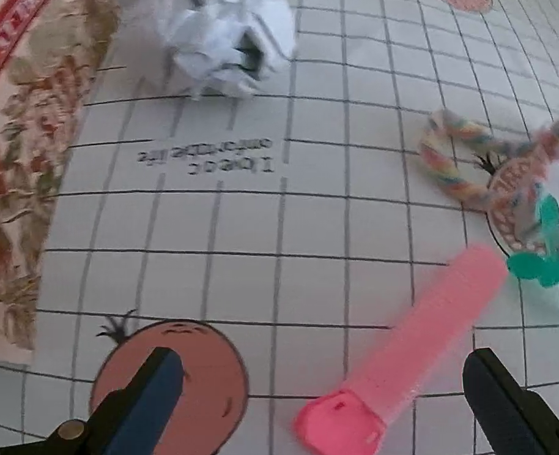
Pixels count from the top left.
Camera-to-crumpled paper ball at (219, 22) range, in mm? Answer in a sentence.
The camera is 146 mm from the crumpled paper ball at (219, 22).
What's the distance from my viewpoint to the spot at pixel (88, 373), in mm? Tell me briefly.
Maybe 139 mm.
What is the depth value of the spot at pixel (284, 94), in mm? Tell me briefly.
I'd estimate 195 mm.
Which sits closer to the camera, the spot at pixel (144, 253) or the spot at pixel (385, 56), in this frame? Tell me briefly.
It looks like the spot at pixel (144, 253) is nearer.
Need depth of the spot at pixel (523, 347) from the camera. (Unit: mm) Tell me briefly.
The spot at pixel (523, 347) sits about 143 mm away.
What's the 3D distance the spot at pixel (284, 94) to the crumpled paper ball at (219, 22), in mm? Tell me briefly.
~60 mm
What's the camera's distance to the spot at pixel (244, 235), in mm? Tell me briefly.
Depth: 164 mm.
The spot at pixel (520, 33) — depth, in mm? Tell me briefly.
It's 236 mm away.
